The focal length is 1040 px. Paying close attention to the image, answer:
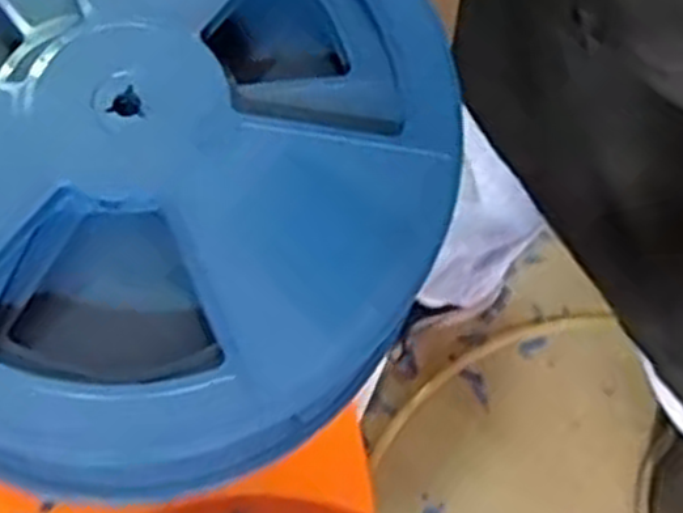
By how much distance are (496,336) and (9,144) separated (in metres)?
0.756

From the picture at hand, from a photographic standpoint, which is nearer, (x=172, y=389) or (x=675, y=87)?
(x=172, y=389)

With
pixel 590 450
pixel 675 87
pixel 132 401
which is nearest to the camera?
pixel 132 401

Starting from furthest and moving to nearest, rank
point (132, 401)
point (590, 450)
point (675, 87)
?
point (590, 450), point (675, 87), point (132, 401)

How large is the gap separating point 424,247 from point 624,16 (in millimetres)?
139

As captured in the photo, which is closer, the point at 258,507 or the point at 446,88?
the point at 446,88

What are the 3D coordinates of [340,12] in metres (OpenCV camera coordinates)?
(0.000, -0.128, 0.537)

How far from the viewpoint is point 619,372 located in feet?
3.804

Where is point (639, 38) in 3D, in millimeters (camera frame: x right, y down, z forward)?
(135, -99, 476)

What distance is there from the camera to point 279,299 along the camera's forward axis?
1.578 ft

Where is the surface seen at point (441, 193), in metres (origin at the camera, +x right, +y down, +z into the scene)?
(0.048, -0.031, 0.501)

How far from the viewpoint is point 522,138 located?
777 mm

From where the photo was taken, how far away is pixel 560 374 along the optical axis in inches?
45.48

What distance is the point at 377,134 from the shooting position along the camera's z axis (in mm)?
512

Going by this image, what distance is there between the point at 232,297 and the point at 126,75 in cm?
12.0

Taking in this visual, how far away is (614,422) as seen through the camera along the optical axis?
114.9 cm

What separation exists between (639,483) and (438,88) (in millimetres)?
741

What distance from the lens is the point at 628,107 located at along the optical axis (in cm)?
61.3

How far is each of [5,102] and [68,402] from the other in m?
0.148

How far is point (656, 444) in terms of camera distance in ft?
3.707

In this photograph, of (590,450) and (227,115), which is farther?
(590,450)

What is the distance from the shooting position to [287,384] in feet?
1.528

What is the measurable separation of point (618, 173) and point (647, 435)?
580mm
